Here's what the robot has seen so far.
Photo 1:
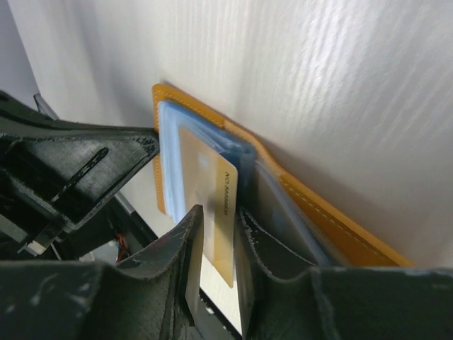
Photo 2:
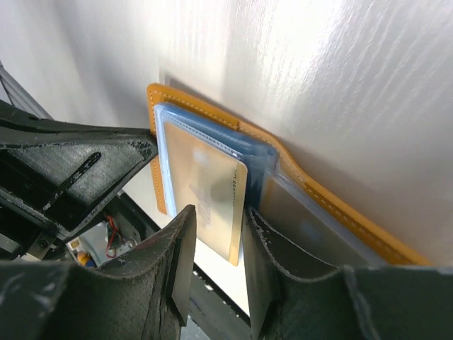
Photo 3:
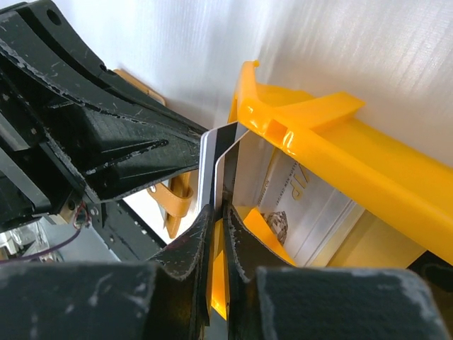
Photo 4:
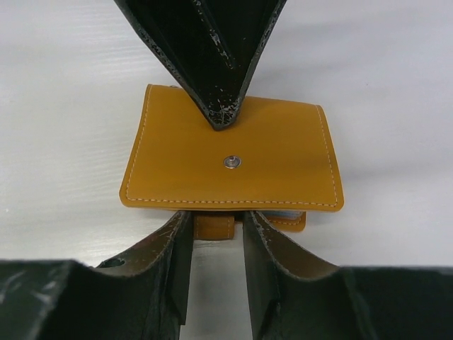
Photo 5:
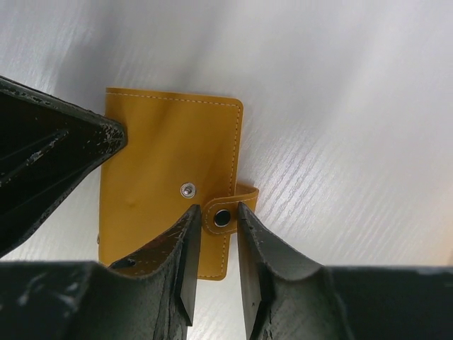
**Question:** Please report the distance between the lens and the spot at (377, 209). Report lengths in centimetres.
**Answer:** 17.5 centimetres

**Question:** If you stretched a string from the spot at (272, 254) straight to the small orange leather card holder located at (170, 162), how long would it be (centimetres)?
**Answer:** 8.8 centimetres

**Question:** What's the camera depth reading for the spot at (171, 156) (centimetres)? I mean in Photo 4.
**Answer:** 14.1 centimetres

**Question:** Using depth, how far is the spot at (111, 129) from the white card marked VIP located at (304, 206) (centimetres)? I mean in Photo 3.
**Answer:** 12.2 centimetres

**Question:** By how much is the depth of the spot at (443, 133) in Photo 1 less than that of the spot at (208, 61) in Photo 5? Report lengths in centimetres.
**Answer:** 8.7 centimetres

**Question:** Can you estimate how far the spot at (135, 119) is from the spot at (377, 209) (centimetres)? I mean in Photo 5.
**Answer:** 15.6 centimetres

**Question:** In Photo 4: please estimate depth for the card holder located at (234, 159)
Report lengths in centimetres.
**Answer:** 14.2 centimetres

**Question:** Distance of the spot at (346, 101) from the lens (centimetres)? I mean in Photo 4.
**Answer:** 18.6 centimetres

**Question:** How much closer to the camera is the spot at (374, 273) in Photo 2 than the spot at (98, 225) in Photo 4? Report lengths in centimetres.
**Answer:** 11.6 centimetres

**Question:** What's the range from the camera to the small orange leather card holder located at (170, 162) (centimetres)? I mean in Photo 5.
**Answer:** 15.2 centimetres

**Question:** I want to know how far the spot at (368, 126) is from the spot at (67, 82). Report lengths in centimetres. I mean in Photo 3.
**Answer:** 14.9 centimetres

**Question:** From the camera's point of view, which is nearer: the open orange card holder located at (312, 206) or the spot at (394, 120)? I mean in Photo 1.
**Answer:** the spot at (394, 120)

